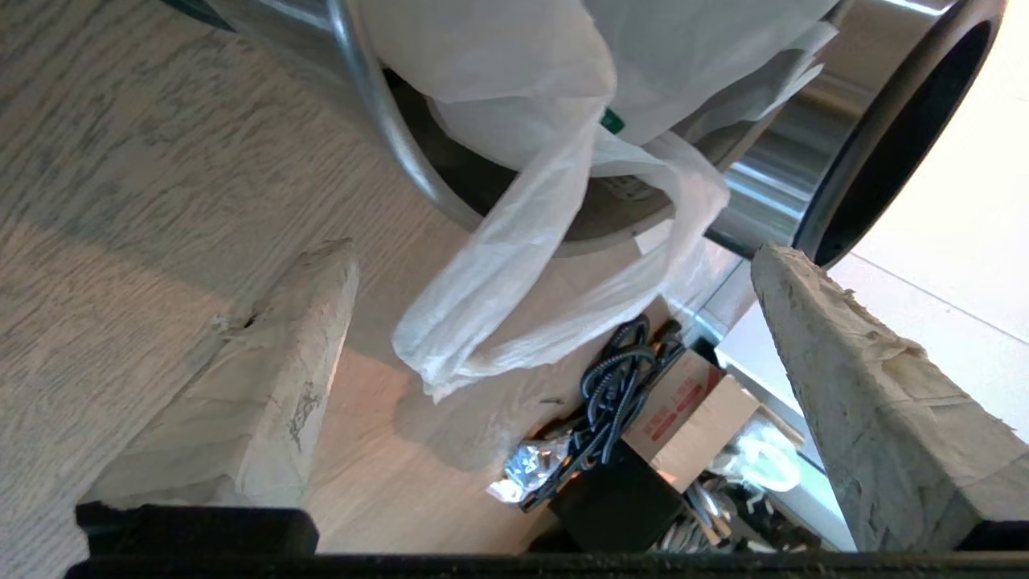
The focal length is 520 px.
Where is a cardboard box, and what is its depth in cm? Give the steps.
Location: (727, 408)
Edges: (688, 419), (721, 448)
Apparent size = sqrt((721 - 688)^2 + (448 - 419)^2) = 44 px
Real size ≈ 10.5 cm
Distance = focal length * real size / apparent size = 520 * 10.5 / 44 = 124.1 cm
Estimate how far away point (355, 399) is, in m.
0.634
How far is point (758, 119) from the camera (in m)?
0.188
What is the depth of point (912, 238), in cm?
105.8
